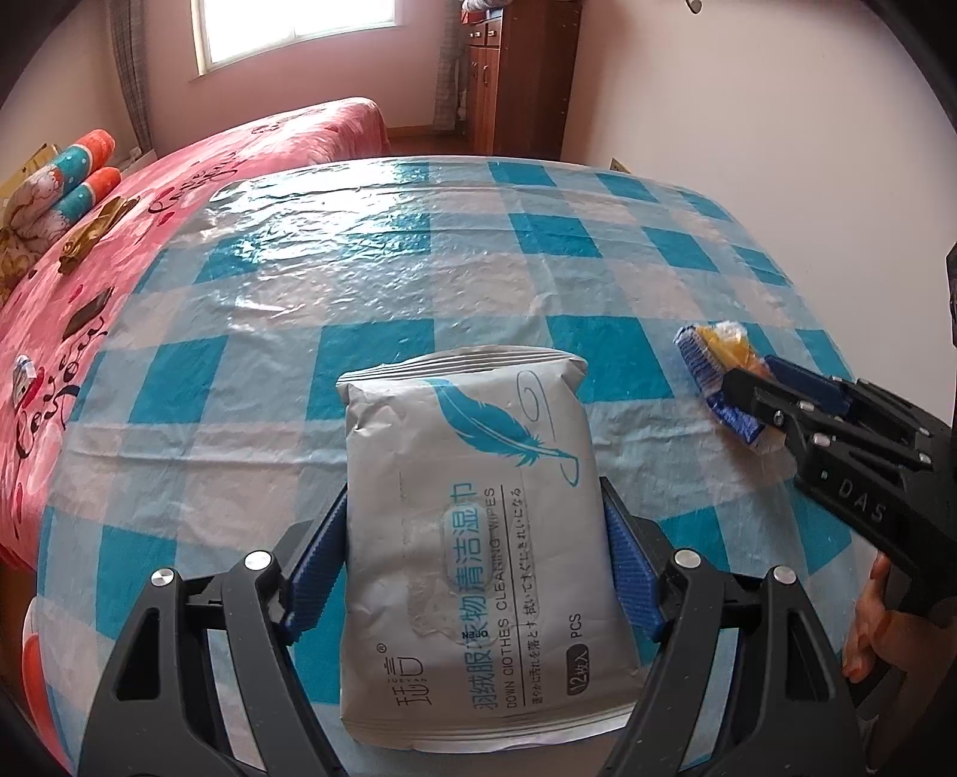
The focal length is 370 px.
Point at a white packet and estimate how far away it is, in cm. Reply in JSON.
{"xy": [486, 632], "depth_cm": 7.9}
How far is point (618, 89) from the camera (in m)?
0.79
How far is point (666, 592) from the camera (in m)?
0.07
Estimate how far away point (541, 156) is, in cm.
134.3
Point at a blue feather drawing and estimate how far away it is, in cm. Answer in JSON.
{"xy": [479, 424], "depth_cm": 10.8}
